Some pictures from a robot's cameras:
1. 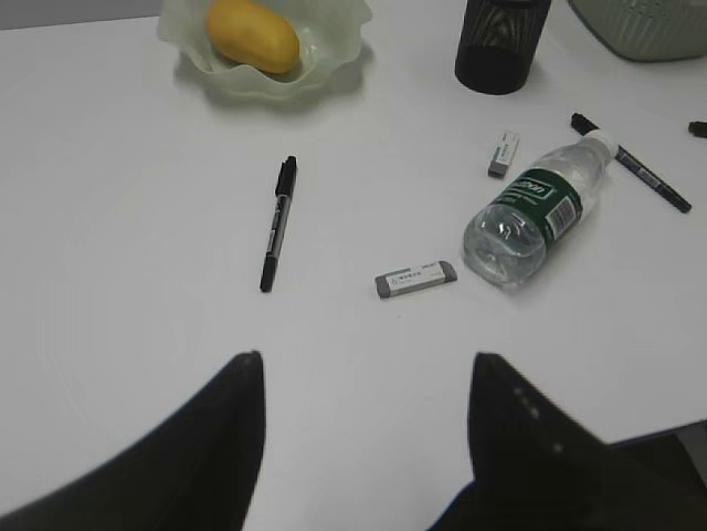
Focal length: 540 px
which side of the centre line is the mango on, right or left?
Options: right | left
left
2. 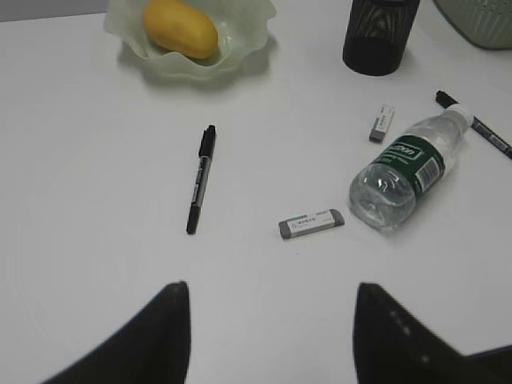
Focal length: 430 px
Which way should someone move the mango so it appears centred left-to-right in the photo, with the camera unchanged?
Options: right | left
right
